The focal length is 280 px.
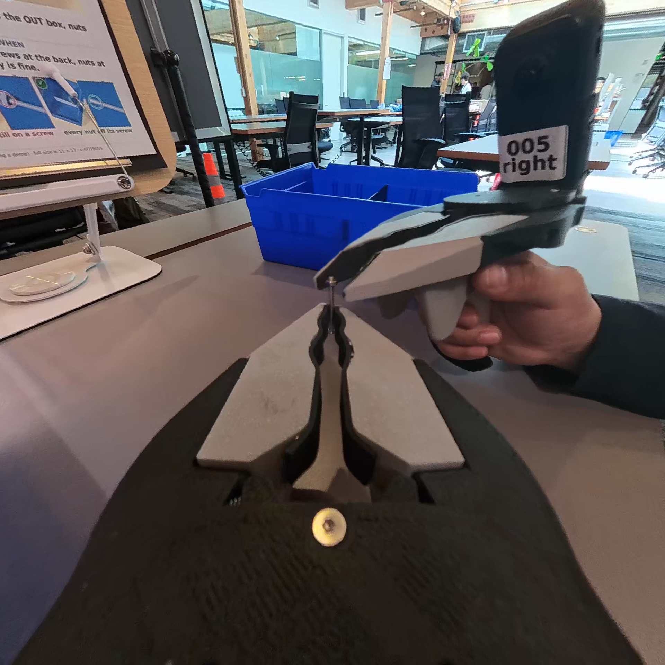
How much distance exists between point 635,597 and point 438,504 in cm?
17.0

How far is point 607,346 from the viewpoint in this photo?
18.9cm

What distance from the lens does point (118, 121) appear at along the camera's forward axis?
0.282m

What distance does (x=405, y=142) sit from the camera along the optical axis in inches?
81.59

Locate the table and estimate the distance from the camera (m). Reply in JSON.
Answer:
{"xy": [144, 360], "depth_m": 0.257}

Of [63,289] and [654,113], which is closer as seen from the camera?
[63,289]

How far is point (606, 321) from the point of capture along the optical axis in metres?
0.188

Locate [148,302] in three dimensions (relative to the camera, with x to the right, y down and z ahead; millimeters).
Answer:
(-218, -35, 330)

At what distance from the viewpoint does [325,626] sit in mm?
40

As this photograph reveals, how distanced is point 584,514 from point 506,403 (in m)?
0.077

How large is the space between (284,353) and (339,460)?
0.387 ft

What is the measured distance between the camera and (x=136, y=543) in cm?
5.1

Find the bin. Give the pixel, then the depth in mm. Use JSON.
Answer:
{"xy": [309, 219], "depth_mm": 344}

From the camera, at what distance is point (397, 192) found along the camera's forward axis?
1.536 ft

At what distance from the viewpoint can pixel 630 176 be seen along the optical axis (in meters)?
4.116

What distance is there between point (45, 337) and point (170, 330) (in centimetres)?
12.2

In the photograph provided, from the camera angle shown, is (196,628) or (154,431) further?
(154,431)

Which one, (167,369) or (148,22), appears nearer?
(167,369)

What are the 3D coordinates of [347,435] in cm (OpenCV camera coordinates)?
(0.4, 2.7, 7.3)
